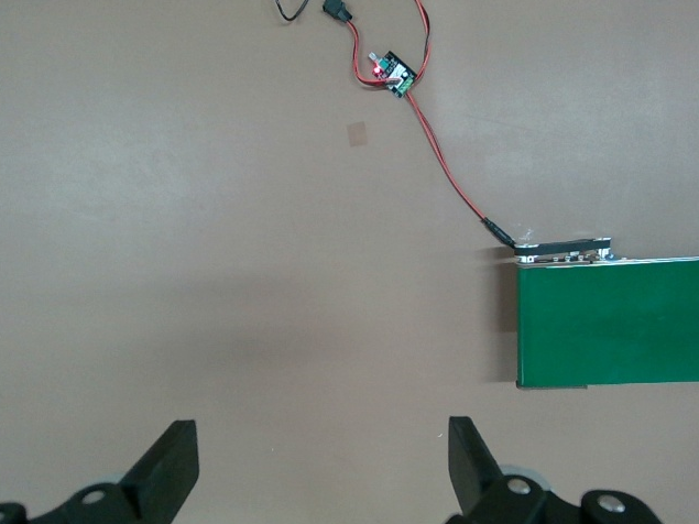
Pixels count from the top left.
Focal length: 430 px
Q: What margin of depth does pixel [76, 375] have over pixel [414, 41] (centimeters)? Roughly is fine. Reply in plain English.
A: Approximately 11 centimetres.
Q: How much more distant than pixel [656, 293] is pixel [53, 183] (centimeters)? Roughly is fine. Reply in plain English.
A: Around 11 centimetres, I think.
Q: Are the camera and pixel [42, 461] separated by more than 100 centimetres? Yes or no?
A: No
